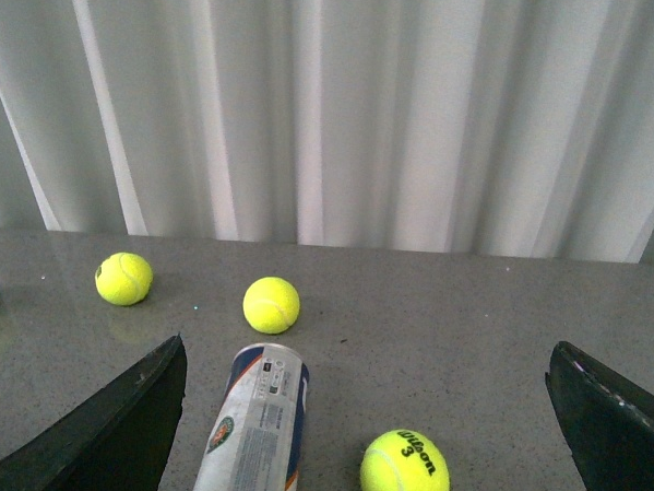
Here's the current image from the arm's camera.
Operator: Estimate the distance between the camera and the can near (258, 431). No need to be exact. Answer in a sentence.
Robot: That's 32 cm.
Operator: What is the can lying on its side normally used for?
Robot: Holding a drink
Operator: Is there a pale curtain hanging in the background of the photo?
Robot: Yes, a pale curtain hangs across the background.
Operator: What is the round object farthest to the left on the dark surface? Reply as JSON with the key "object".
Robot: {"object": "tennis ball"}
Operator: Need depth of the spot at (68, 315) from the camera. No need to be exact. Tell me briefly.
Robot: Roughly 55 cm from the viewpoint.
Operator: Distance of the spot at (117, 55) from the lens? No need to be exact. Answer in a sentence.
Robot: It's roughly 59 cm from the lens.
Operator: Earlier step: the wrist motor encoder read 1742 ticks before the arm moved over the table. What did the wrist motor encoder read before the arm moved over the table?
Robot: The wrist motor encoder read 1742 ticks.
